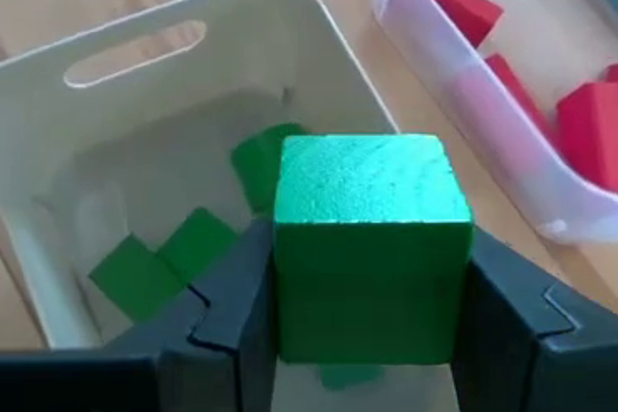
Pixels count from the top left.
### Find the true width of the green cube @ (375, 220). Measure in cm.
Maybe 2.9 centimetres.

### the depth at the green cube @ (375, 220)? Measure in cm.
Close to 8.2 centimetres.

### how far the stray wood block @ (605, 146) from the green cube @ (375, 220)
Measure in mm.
Around 229 millimetres, point to point.

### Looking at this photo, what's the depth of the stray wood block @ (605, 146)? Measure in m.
It's roughly 0.265 metres from the lens.

